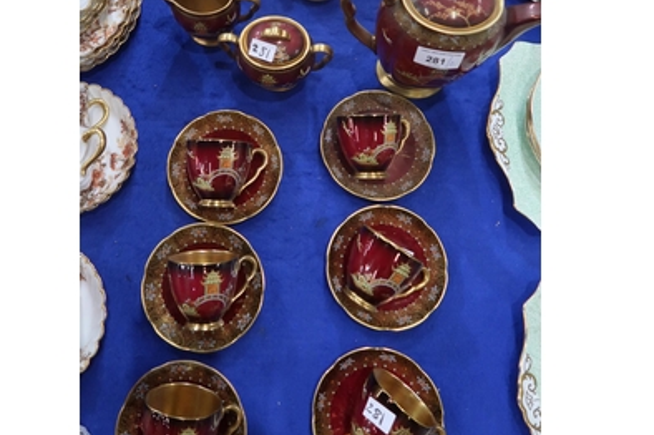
Input: Where along the depth axis is the red and gold teapot, counting from the camera (inches)? Round it. Just the number.
Output: 34
